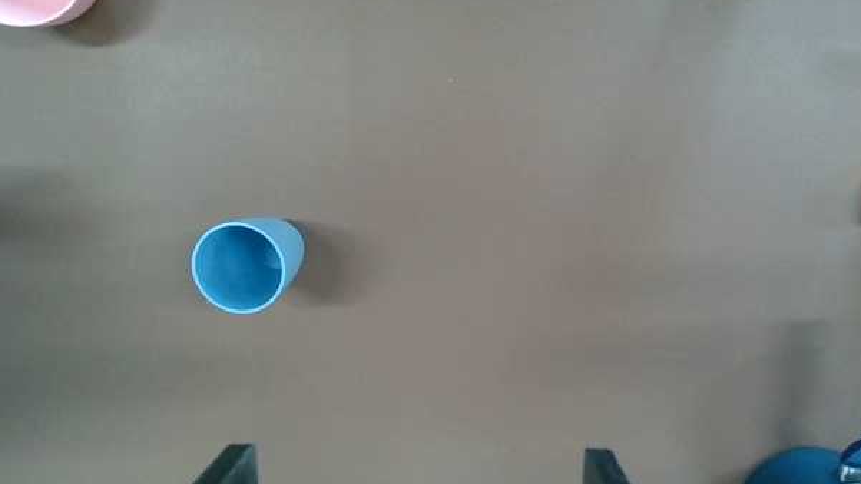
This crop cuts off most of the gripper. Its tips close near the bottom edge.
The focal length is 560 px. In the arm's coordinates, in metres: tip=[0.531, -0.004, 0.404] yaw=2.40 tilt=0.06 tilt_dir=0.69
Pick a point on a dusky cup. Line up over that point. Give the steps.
Dusky cup: pixel (242, 265)
Spot straight below the gripper: (450, 248)
Gap right in the image ≈ -0.197 m
Gap up in the image ≈ -0.007 m
Image right, in the arm's axes = (cos(yaw), sin(yaw)) = (cos(2.40), sin(2.40)) = (-0.737, 0.675)
Image up, in the arm's axes = (-sin(yaw), cos(yaw)) = (-0.675, -0.737)
Move = gap right · image right + gap up · image up = -0.197 · (-0.737, 0.675) + (-0.007) · (-0.675, -0.737) = (0.150, -0.128) m
Goal = tip + move = (0.531, -0.004) + (0.150, -0.128) = (0.681, -0.132) m
Distance to move = √(0.150² + (-0.128)²) = 0.197 m
Lined up before the move (within 0.02 m)? 0.197 ≥ 0.02, so no
